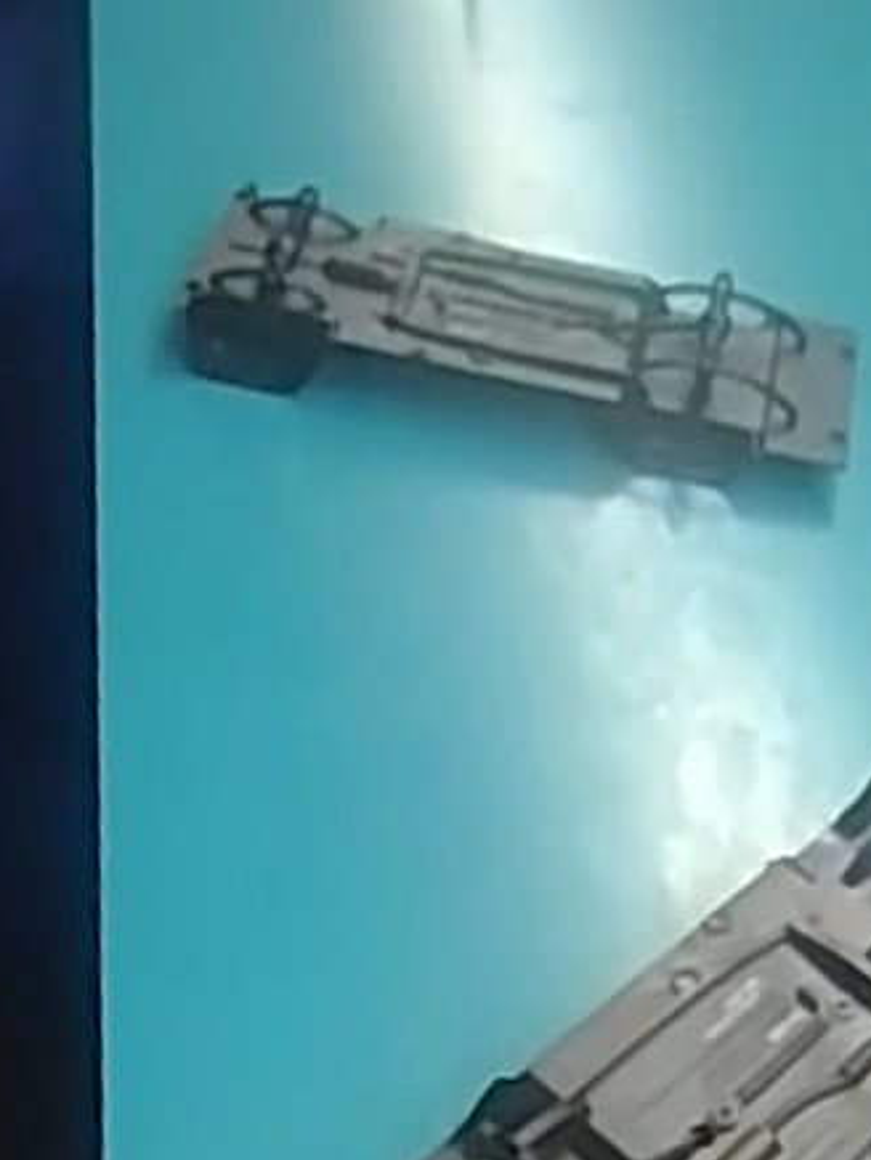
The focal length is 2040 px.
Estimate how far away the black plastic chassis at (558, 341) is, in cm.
59.2
